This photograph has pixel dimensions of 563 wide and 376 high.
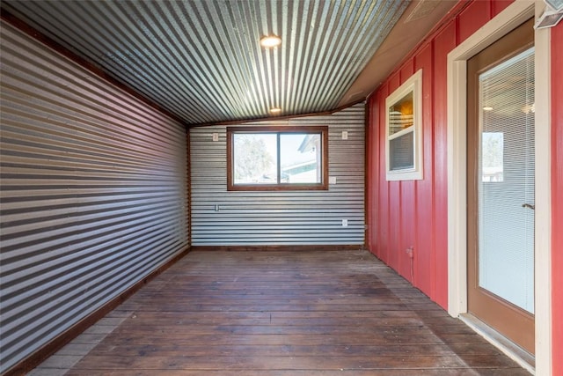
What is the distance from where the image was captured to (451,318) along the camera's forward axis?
92.0 inches

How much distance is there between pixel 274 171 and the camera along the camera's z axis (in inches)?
194

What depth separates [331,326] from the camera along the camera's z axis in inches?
88.8

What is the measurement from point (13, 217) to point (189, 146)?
3296 millimetres

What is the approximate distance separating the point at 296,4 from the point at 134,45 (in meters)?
1.27

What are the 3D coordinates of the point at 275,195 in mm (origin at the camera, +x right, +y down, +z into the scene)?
(-102, 125, 4844)

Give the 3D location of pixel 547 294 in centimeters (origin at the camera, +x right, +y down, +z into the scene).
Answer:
(144, 58, 148)

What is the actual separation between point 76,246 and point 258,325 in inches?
63.5

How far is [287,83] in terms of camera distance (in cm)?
323

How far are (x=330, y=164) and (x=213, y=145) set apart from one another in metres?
2.10

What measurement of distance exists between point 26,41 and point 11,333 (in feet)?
5.98

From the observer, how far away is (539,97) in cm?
150

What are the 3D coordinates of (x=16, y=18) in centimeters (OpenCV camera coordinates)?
(-163, -103, 167)

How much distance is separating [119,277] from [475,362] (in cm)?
307

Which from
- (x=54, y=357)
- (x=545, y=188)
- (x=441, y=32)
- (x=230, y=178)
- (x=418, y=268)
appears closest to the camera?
(x=545, y=188)

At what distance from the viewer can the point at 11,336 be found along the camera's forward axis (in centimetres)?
164

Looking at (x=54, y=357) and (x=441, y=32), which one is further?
(x=441, y=32)

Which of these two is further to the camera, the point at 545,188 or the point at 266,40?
the point at 266,40

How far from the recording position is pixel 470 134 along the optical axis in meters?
2.24

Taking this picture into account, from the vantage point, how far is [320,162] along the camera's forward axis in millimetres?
4859

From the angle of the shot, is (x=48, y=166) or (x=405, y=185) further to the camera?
(x=405, y=185)

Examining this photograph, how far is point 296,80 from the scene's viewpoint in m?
3.17

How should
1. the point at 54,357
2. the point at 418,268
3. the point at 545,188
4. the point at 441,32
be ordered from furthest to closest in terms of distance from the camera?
the point at 418,268 → the point at 441,32 → the point at 54,357 → the point at 545,188
